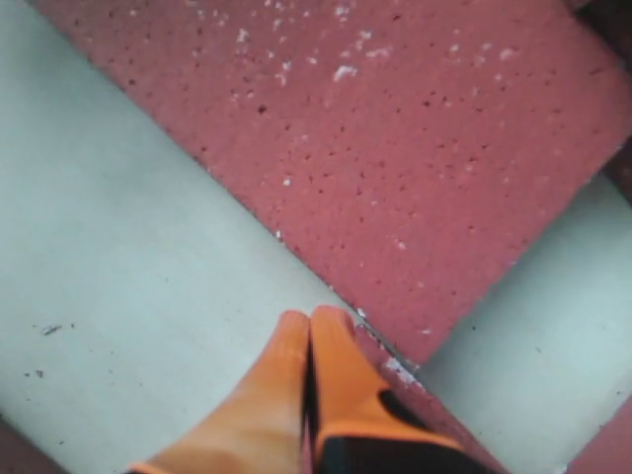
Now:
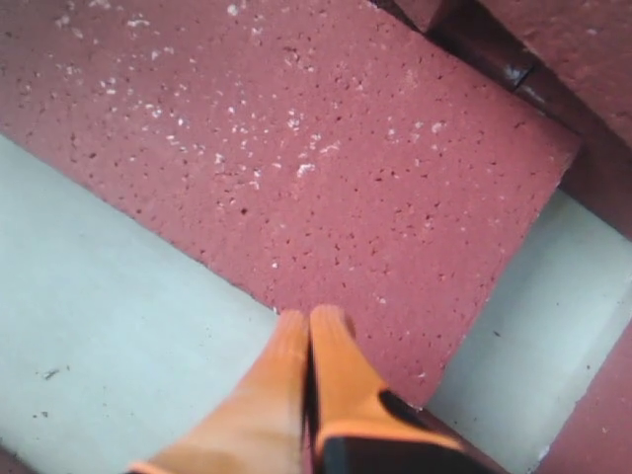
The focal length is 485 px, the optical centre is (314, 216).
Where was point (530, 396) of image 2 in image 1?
[557, 415]
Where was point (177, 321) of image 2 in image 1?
[203, 290]
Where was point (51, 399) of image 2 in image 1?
[49, 358]
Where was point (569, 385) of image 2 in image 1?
[596, 408]
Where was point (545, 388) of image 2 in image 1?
[573, 409]
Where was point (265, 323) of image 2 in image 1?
[298, 305]
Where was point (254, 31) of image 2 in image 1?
out of view
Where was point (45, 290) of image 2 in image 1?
[55, 235]
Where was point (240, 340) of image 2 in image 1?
[269, 320]
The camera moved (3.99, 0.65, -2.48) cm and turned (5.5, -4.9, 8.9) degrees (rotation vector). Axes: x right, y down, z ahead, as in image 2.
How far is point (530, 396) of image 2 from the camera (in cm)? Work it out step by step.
Match in image 1: (557, 415)
Lens distortion: small
Corrected for the turn = (557, 415) rotated by (-5.5, 4.9, -8.9) degrees = (659, 436)
Disparity in x = 659 - 530 = 129 px
Pixels from centre = 659 - 314 = 345 px
Depth = (focal length * move right - pixels from centre * move ahead) / disparity = (485 * 3.99 - 345 * (-2.48)) / 129 = (1935.15 - (-855.6)) / 129 = 2790.75 / 129 = 21.6 cm
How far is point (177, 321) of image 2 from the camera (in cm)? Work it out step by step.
Match in image 1: (203, 290)
Lens distortion: small
Corrected for the turn = (203, 290) rotated by (-5.5, 4.9, -8.9) degrees = (260, 350)
Disparity in x = 260 - 177 = 83 px
Pixels from centre = 260 - 314 = -54 px
Depth = (focal length * move right - pixels from centre * move ahead) / disparity = (485 * 3.99 - (-54) * (-2.48)) / 83 = (1935.15 - 133.92) / 83 = 1801.23 / 83 = 21.7 cm
